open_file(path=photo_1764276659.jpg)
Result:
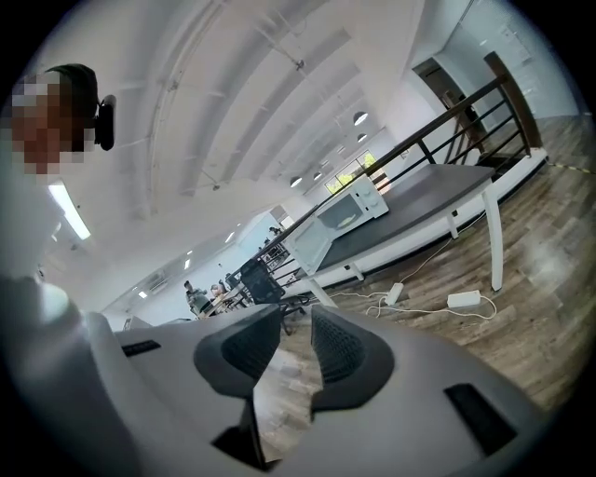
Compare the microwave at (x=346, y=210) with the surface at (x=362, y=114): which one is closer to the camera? microwave at (x=346, y=210)
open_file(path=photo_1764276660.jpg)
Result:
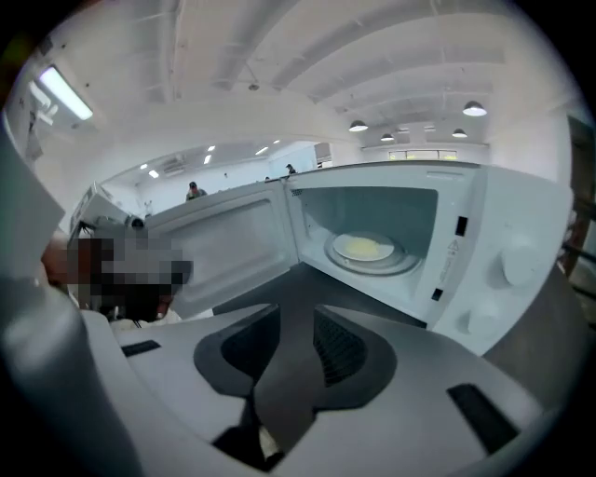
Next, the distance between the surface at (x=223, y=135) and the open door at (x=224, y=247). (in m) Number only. 3.90
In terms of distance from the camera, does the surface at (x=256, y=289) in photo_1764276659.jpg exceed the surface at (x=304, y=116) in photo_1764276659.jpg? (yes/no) No
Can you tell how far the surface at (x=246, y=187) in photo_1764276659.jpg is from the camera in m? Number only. 5.13
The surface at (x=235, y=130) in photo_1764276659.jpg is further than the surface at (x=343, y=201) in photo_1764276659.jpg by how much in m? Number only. 1.98
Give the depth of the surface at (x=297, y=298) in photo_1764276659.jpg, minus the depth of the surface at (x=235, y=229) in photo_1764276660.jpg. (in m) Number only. 2.00
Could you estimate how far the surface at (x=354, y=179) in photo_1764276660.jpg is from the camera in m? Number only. 0.20
